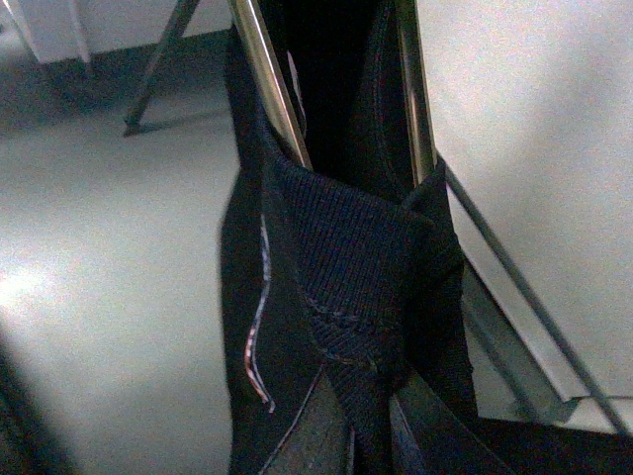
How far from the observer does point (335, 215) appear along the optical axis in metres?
0.067

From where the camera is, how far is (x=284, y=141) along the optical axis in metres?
0.084

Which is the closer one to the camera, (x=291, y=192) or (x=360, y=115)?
(x=291, y=192)

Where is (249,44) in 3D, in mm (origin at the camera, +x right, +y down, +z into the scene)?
(-15, -44, 87)

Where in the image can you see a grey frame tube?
(535,336)

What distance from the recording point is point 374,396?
67mm

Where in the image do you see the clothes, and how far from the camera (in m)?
(347, 248), 0.068 m

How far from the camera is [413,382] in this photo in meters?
0.072

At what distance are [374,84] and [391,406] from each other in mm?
86

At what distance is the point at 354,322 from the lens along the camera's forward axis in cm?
6.8

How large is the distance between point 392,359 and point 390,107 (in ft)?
0.240

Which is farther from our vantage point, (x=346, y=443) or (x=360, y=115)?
(x=360, y=115)

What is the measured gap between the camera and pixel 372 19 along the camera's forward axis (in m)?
0.115

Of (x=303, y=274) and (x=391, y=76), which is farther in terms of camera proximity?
(x=391, y=76)

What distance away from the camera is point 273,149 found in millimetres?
75

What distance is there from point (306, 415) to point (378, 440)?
0.014 m

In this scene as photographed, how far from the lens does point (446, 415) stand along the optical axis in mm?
67

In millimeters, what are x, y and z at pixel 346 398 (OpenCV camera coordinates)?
(5, 27, 67)
